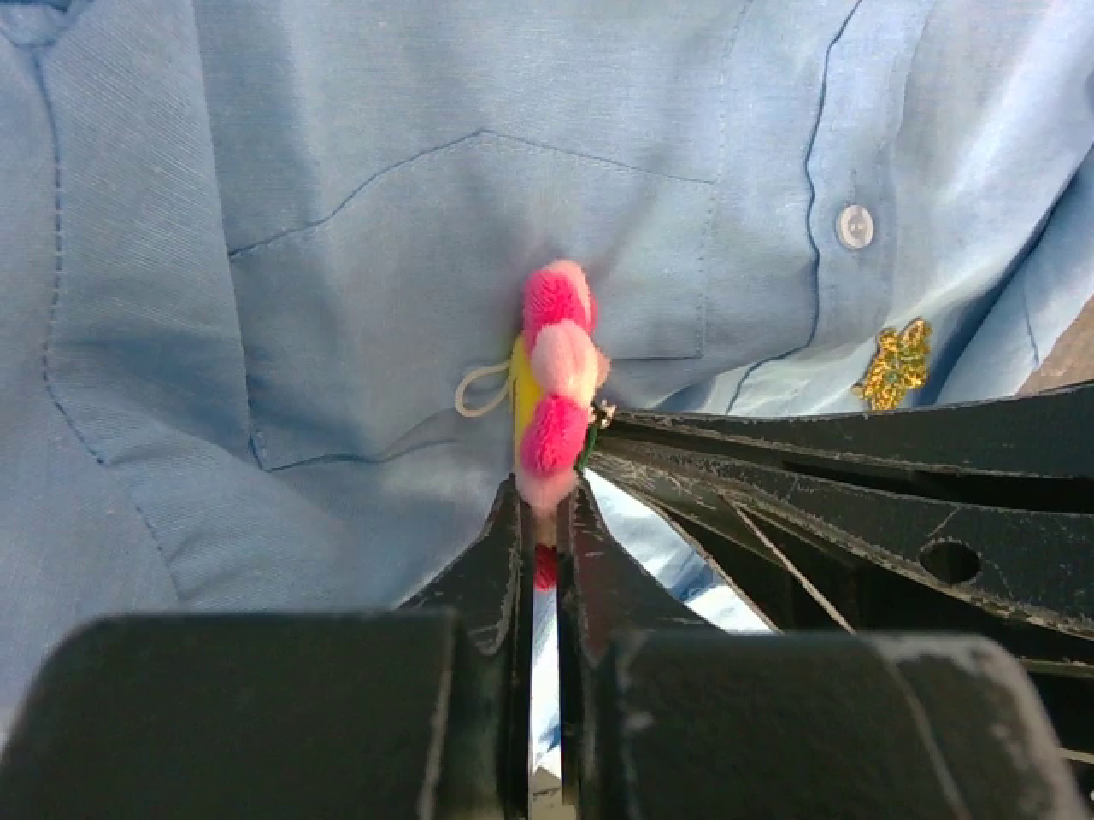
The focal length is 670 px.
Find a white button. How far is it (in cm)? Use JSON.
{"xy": [855, 226], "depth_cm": 19.4}
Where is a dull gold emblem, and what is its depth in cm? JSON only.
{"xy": [894, 363], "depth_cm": 25.1}
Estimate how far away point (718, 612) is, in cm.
26.1
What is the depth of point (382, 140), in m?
0.127
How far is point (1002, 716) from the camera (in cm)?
3.1
